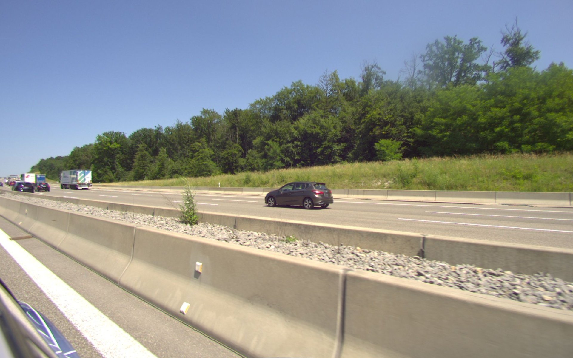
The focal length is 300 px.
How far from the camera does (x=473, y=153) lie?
106 feet

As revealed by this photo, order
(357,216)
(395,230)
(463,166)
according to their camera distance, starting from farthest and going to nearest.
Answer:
(463,166) → (357,216) → (395,230)

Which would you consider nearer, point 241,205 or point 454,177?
point 241,205

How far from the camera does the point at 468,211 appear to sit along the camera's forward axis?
579 inches

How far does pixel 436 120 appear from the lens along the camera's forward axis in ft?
113

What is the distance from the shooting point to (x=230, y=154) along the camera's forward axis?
238 feet

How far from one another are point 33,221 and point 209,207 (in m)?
9.95

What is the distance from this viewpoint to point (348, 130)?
51148 mm

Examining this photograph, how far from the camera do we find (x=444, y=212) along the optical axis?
46.3ft

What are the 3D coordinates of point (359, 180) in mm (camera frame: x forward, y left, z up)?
(30712, -7961, -193)

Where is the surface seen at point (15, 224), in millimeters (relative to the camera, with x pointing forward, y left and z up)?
(10455, 9353, -1584)

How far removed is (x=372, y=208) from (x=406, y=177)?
12.7 meters

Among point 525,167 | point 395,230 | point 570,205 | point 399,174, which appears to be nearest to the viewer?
point 395,230

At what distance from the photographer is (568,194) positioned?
16.8m

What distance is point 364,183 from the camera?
29.9 m

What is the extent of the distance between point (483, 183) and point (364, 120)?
3256 centimetres

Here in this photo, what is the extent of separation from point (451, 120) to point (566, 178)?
15.1 m

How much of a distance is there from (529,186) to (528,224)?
46.1ft

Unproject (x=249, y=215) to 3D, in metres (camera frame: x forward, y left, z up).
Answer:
(13.37, 1.49, -1.65)

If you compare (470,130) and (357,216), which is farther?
(470,130)

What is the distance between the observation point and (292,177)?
37450mm

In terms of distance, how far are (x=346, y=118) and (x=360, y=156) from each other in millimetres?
8546
